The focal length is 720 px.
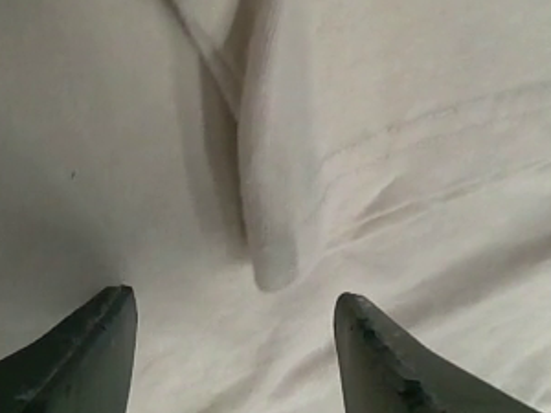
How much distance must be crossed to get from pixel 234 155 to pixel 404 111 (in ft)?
0.166

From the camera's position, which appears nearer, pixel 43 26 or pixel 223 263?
pixel 43 26

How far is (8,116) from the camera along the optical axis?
0.124 metres

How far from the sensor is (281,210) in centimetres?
16.2

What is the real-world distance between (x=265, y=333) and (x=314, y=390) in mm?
33

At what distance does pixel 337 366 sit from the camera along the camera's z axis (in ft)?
0.679

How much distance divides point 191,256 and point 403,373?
0.073m

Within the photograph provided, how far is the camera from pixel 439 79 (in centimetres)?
18.8

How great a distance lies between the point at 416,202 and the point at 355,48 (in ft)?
0.181

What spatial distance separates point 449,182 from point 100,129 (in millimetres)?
107

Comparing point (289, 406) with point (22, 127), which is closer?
point (22, 127)

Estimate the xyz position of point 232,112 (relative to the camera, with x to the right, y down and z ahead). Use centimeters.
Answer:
(-0.9, -2.0, 15.3)

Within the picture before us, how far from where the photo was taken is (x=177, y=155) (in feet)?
0.490

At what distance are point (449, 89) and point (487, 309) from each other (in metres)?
0.093

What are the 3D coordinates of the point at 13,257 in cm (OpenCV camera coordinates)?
(-5.0, 1.0, 13.5)

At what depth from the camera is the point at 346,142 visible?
0.175 meters

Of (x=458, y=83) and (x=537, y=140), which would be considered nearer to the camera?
(x=458, y=83)

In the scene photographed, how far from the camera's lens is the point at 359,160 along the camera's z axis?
18.0cm

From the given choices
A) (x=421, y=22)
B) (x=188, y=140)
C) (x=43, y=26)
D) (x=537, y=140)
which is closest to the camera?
(x=43, y=26)

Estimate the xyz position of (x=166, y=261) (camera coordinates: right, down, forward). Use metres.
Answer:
(-0.024, 0.012, 0.158)

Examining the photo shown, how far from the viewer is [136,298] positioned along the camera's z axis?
0.514 feet

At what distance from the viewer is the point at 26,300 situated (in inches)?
5.53

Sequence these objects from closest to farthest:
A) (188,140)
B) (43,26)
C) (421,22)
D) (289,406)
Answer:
(43,26) < (188,140) < (421,22) < (289,406)
